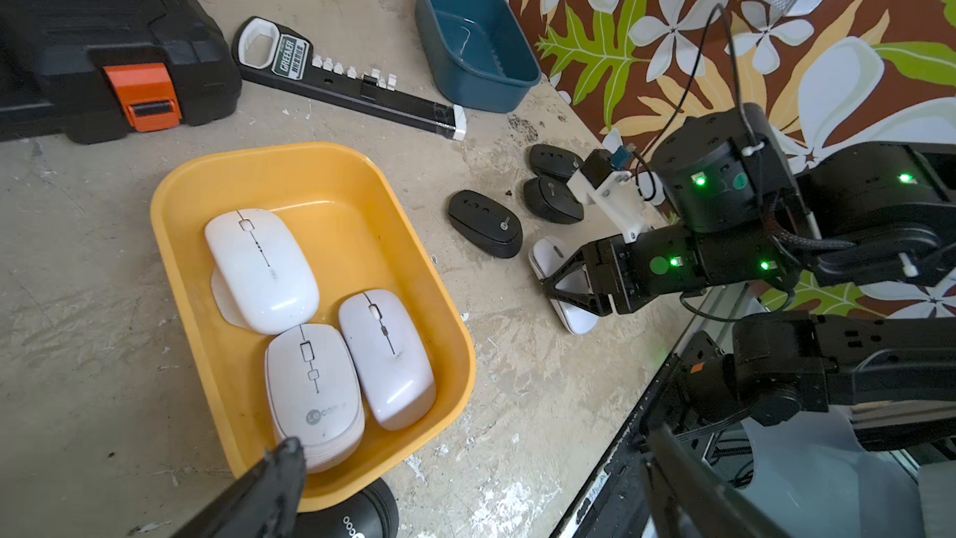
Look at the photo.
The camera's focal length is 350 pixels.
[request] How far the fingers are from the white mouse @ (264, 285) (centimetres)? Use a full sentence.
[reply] The separation between the fingertips and the white mouse @ (264, 285) measures 24.1cm.
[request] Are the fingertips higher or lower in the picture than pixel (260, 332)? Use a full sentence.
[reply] In the picture, the fingertips appear lower than pixel (260, 332).
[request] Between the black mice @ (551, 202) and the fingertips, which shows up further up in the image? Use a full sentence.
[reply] The black mice @ (551, 202) is further up in the image.
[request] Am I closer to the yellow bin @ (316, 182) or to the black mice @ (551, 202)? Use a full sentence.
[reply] Of the two candidates, the yellow bin @ (316, 182) and the black mice @ (551, 202), the one nearest the TCP is the yellow bin.
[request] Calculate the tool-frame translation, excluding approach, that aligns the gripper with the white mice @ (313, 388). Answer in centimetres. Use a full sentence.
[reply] To line the gripper up with the white mice @ (313, 388) in its own frame, it should move 12.0cm left and 10.2cm down.
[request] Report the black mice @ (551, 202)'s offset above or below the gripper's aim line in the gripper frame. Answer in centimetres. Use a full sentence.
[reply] The gripper's vertical error to the black mice @ (551, 202), expressed in its own frame, is 6.3cm down.
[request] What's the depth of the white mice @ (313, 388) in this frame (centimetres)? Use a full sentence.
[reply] From the lens, the white mice @ (313, 388) is about 24.9cm away.
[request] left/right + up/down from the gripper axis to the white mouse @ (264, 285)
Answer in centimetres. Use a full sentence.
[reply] The alignment correction needed for the white mouse @ (264, 285) in the gripper's frame is 16.6cm left and 5.1cm down.
